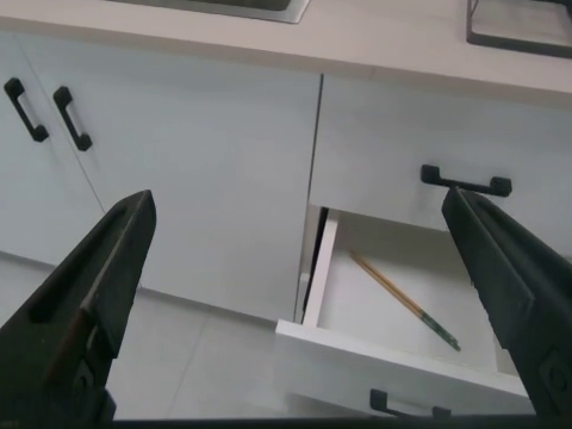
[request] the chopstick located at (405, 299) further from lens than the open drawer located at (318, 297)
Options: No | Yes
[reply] Yes
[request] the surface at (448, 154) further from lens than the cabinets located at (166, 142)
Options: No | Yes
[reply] No
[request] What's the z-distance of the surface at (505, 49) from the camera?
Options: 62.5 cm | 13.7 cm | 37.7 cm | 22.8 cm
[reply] 37.7 cm
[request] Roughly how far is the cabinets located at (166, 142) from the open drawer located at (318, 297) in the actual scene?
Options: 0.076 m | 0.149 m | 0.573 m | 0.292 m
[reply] 0.292 m
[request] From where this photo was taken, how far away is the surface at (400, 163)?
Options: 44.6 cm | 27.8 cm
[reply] 44.6 cm
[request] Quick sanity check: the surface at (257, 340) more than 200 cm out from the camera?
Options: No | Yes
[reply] No
